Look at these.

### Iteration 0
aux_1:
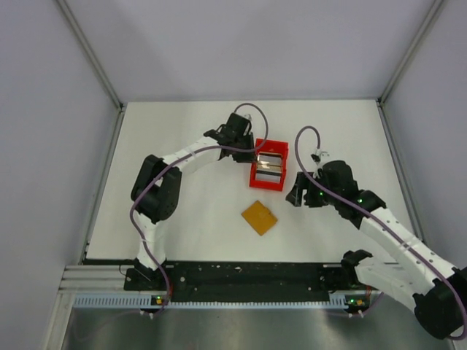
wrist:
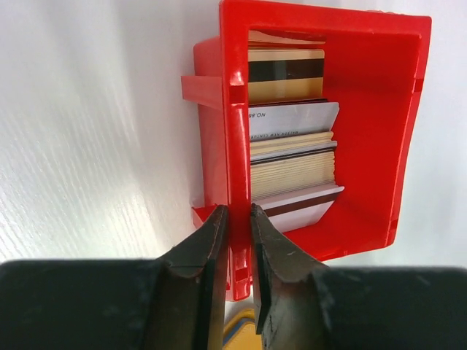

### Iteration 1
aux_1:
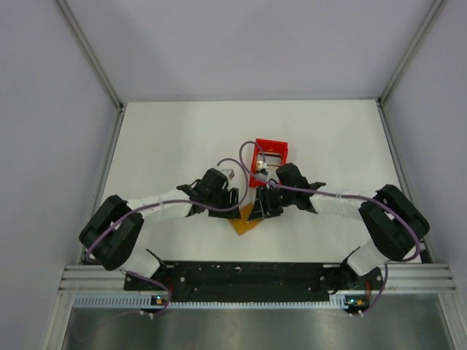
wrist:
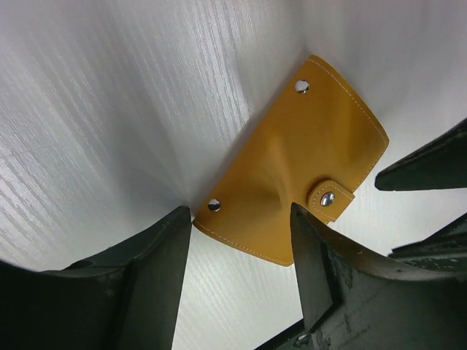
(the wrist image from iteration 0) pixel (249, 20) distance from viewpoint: 12 centimeters
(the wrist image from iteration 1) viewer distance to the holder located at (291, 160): 15 centimeters
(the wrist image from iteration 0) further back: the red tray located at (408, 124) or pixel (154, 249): Pixel (154, 249)
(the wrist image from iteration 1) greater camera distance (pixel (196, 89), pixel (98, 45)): Pixel (196, 89)
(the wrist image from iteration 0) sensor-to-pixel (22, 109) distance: 15 centimeters
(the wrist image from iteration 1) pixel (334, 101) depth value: 14 centimeters
